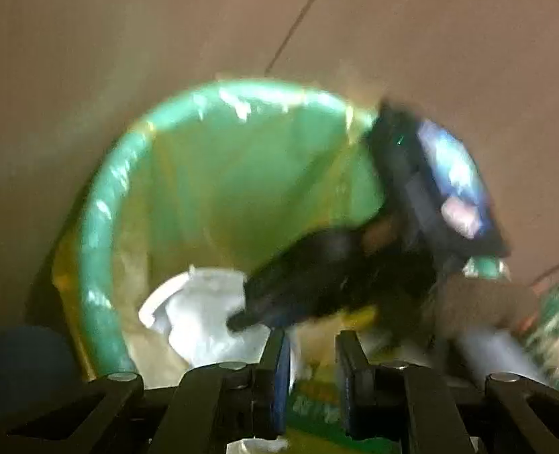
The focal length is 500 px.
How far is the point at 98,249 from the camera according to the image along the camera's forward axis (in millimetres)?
295

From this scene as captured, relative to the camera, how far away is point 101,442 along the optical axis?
0.235ft

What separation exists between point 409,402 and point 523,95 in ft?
1.133

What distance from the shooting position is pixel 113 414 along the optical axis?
7.9cm

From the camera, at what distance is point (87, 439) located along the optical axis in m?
0.070

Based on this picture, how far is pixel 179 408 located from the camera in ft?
0.273

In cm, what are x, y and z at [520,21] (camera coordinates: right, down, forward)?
(17.2, -14.9, 30.8)

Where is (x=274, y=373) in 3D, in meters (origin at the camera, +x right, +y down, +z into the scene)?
(-0.001, 0.033, 0.108)

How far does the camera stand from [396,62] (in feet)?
1.240

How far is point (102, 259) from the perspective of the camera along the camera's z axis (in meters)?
0.295

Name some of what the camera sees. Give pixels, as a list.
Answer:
- tissue (200,316)

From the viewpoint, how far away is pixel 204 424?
0.078 m
